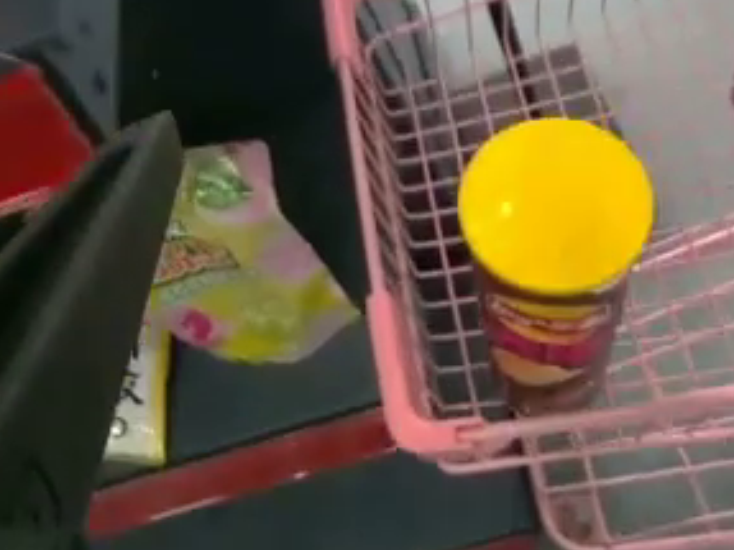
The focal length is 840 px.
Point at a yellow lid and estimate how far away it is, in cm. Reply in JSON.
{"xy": [553, 182], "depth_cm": 30.3}
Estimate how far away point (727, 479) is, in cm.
92.9
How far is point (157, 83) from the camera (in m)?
0.707
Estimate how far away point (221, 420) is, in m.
0.627
